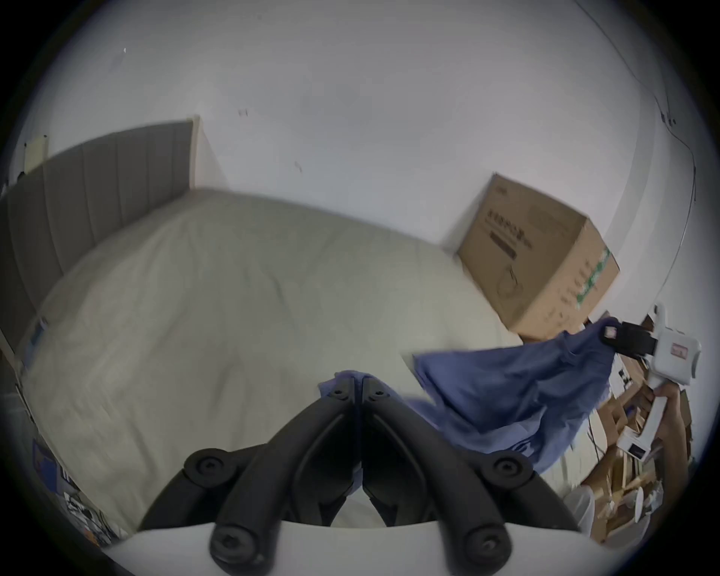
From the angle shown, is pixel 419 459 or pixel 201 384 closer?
pixel 419 459

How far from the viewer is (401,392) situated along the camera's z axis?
1.178 feet

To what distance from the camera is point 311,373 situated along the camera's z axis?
0.340 meters

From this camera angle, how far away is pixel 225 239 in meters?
0.555

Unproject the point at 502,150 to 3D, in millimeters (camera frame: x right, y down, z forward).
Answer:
(723, -708, 775)

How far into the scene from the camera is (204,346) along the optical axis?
11.87 inches

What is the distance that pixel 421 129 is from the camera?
2.487 feet

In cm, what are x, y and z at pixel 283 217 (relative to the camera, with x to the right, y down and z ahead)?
(-30.9, -28.6, 79.1)

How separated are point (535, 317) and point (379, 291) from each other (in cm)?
59.5

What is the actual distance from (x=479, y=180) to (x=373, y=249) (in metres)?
0.698

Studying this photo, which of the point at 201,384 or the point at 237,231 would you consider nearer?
the point at 201,384

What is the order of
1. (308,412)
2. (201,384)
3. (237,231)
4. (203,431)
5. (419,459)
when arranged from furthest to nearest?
(237,231)
(201,384)
(203,431)
(308,412)
(419,459)

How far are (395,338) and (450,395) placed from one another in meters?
0.175

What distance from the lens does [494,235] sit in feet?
2.754

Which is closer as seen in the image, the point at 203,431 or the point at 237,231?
the point at 203,431

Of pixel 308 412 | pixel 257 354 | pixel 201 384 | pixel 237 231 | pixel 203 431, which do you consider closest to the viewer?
pixel 308 412

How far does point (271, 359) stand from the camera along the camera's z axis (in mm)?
336

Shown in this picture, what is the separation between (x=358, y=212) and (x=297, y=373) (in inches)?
33.64

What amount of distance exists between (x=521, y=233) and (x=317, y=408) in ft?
3.048

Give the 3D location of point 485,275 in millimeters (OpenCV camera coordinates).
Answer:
(566, -61, 860)

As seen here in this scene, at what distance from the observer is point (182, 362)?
0.857ft

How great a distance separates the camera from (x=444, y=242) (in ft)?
3.650

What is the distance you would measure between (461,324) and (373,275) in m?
0.306
